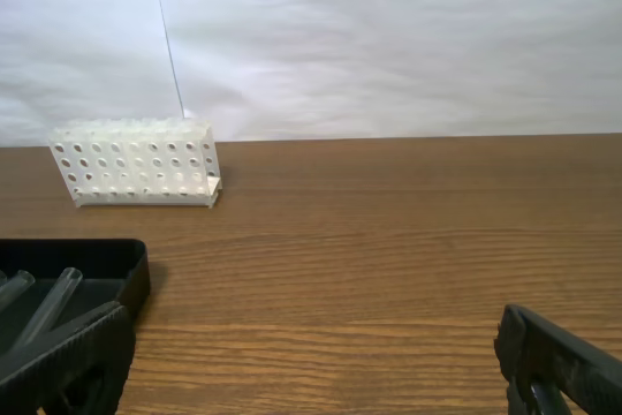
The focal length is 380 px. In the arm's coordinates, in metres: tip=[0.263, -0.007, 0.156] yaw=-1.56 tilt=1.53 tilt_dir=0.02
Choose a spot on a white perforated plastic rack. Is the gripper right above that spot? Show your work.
White perforated plastic rack: at (133, 161)
Spot straight below the gripper: below the image
Error right in the image ≈ -0.223 m
Error up in the image ≈ 0.334 m
Image right, in the arm's axes = (cos(yaw), sin(yaw)) = (cos(-1.56), sin(-1.56)) = (0.011, -1.000)
Image up, in the arm's axes = (-sin(yaw), cos(yaw)) = (1.000, 0.011)
Move = error right × image right + error up × image up = -0.223 × (0.011, -1.000) + 0.334 × (1.000, 0.011) = (0.332, 0.227) m
Target = tip + move = (0.263, -0.007) + (0.332, 0.227) = (0.595, 0.220) m
Length of the move = √(0.332² + 0.227²) = 0.402 m
Lined up (within 0.02 m)? 0.402 ≥ 0.02, so no
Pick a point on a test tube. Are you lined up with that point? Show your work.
Test tube: at (45, 316)
Spot straight below the gripper: below the image
Error right in the image ≈ -0.234 m
Error up in the image ≈ 0.150 m
Image right, in the arm's axes = (cos(yaw), sin(yaw)) = (cos(-1.56), sin(-1.56)) = (0.011, -1.000)
Image up, in the arm's axes = (-sin(yaw), cos(yaw)) = (1.000, 0.011)
Move = error right × image right + error up × image up = -0.234 × (0.011, -1.000) + 0.150 × (1.000, 0.011) = (0.147, 0.236) m
Target = tip + move = (0.263, -0.007) + (0.147, 0.236) = (0.410, 0.229) m
Length of the move = √(0.147² + 0.236²) = 0.278 m
Lined up (within 0.02 m)? 0.278 ≥ 0.02, so no
